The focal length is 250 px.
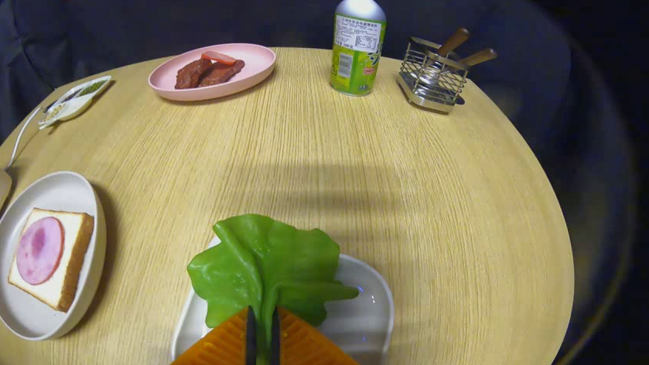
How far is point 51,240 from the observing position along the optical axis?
121 mm

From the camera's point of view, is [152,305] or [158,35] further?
[158,35]

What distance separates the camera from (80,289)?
0.336 ft

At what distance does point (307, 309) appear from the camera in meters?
0.139

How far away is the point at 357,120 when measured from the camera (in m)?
0.301

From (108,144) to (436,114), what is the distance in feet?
1.491

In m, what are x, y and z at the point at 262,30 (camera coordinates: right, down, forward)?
(-0.116, -0.420, 0.490)

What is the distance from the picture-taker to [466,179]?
26.4 cm

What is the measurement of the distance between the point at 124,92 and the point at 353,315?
513mm

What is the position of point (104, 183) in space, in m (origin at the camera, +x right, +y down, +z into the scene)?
(-0.235, -0.006, 0.200)

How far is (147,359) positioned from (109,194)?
0.191 metres

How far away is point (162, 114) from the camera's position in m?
0.285

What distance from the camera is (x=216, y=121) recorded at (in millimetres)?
278

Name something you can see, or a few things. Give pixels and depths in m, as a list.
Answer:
- tray (370, 311): 0.157 m
- leafy greens (265, 264): 0.141 m
- bread (52, 257): 0.113 m

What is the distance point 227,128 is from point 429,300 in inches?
11.10

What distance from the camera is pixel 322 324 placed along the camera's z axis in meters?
0.148

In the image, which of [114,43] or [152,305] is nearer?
[152,305]
